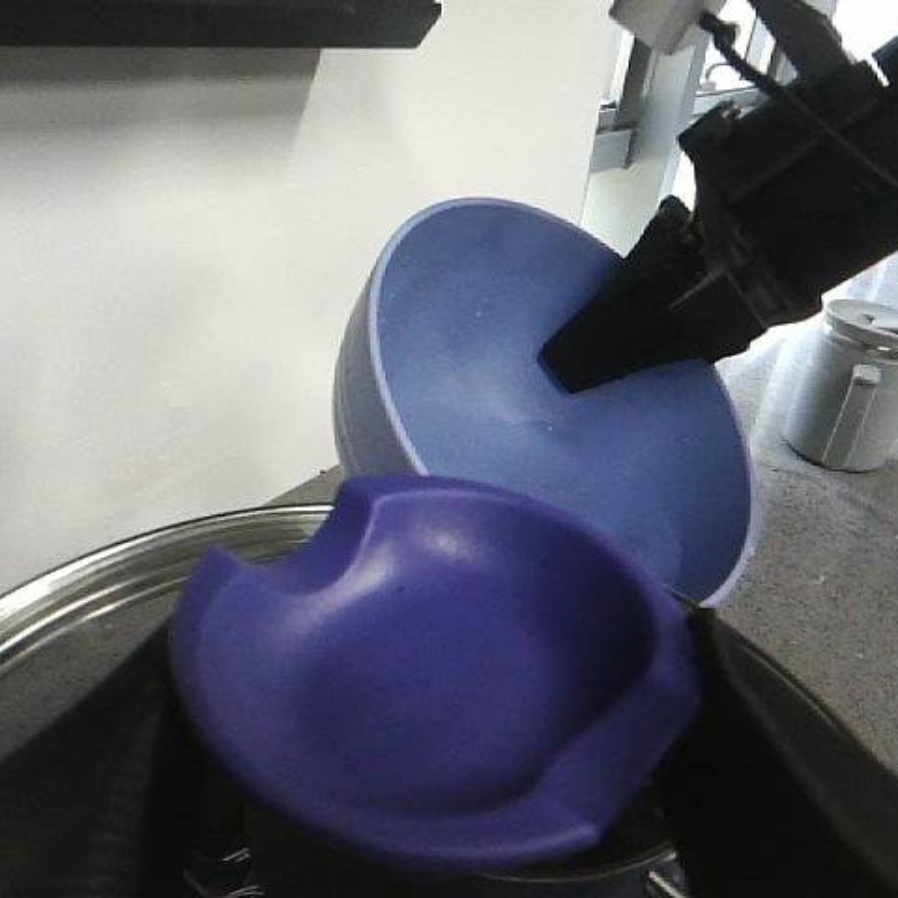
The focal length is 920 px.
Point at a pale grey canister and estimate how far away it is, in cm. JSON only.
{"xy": [865, 356], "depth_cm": 73.0}
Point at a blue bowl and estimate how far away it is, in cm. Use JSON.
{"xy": [444, 391], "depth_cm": 32.5}
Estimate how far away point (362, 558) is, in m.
0.115
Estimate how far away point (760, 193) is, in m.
0.286
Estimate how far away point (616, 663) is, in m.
0.108
